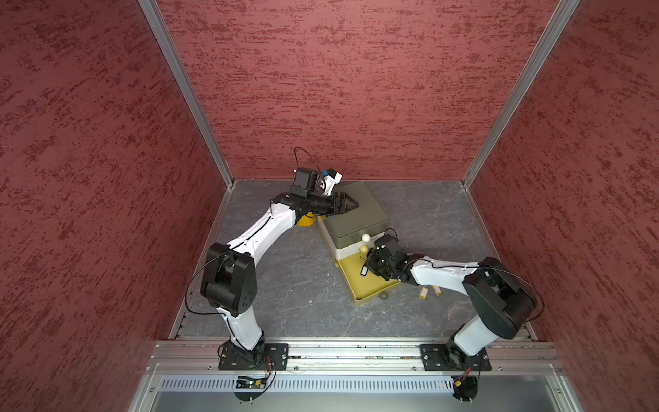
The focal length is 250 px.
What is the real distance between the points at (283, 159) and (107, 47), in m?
0.67
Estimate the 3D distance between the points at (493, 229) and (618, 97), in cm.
60.0
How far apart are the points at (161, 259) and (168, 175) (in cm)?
27.1
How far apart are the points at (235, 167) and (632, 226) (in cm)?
135.8
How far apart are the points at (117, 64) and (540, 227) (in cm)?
132.9
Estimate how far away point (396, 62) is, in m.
0.84
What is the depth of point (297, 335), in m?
0.80
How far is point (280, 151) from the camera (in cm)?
113.8
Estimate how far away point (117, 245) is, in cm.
63.2
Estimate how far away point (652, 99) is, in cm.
53.7
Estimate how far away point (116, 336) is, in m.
0.63
